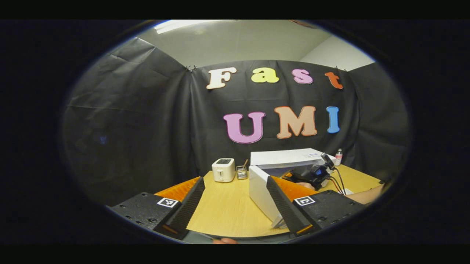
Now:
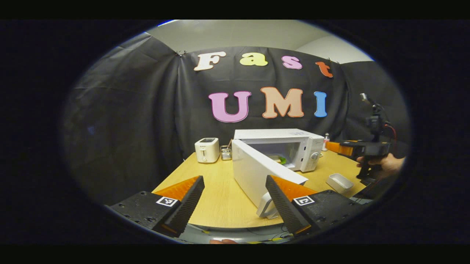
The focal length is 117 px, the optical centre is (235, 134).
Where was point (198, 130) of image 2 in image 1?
[214, 150]
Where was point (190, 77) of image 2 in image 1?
[203, 95]
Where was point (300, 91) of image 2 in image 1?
[313, 108]
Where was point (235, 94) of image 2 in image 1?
[249, 115]
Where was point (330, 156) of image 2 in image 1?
[342, 171]
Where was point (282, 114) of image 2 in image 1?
[296, 134]
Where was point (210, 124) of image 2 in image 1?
[226, 145]
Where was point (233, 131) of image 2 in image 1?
[249, 153]
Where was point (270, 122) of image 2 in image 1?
[285, 142]
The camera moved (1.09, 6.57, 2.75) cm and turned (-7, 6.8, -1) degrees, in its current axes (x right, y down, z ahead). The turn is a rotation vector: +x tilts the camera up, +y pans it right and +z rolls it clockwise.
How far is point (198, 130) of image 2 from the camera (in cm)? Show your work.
Same point in image 1: (214, 150)
Lens distortion: small
Corrected for the turn = (214, 150) rotated by (7, -6.8, 1) degrees = (199, 135)
Disparity in y = 135 - 130 = 5 px, too small to triangulate
Depth by eye ≈ 91.4 cm
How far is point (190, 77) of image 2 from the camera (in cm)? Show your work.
Same point in image 1: (203, 95)
Lens distortion: too large to triangulate
Depth by eye ≈ 81.6 cm
